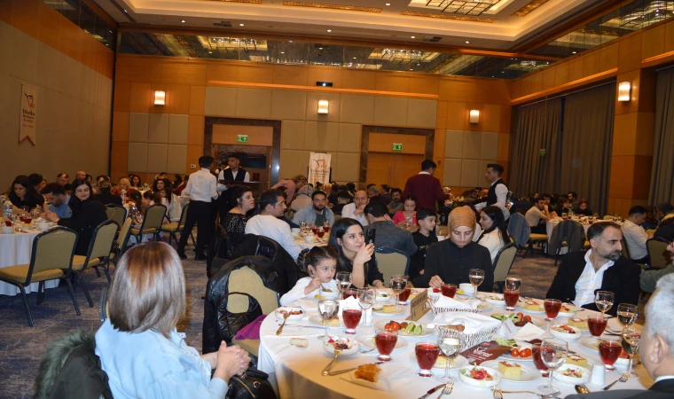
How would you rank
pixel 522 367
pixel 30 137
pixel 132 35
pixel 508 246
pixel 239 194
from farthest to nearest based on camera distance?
pixel 132 35 → pixel 30 137 → pixel 239 194 → pixel 508 246 → pixel 522 367

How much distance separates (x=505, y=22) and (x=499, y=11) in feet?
3.49

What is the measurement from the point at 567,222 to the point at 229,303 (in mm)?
7371

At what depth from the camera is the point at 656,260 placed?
6.20m

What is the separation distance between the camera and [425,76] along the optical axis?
611 inches

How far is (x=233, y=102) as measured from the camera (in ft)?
49.1

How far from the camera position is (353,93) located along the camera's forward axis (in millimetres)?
15234

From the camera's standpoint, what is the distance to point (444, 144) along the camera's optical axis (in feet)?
51.3

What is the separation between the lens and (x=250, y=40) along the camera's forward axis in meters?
14.8

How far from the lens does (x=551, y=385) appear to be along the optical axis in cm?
187

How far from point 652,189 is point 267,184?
9.24 m

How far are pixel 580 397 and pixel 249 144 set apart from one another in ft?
46.7

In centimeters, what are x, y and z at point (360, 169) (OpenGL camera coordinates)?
(66, 83, -1548)

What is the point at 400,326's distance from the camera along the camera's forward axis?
239 centimetres

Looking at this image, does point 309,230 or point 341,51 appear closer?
point 309,230

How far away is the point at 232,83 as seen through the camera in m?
14.9

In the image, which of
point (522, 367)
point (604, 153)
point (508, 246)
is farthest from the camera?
point (604, 153)

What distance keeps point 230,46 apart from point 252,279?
12816mm

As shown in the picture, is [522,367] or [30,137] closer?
[522,367]

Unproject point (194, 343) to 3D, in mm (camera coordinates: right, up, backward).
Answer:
(-1136, -1151, -4426)

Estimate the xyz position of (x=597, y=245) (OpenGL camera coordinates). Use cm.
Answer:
(160, -28, -341)

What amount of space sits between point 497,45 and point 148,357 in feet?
48.1

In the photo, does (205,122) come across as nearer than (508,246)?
No
